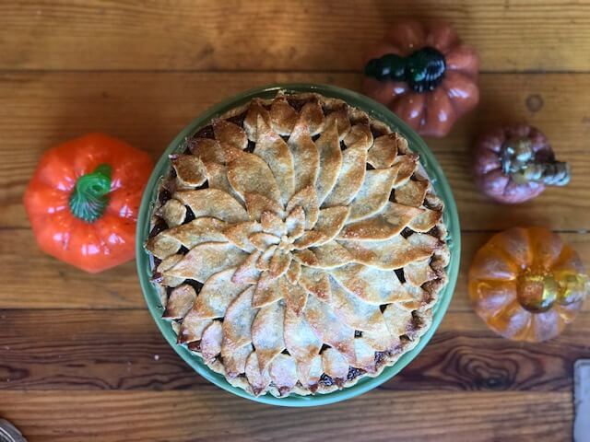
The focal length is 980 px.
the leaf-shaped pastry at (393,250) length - 6.7 cm
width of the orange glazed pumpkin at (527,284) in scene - 10.5 cm
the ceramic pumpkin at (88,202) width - 11.9 cm
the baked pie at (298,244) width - 22.5 cm
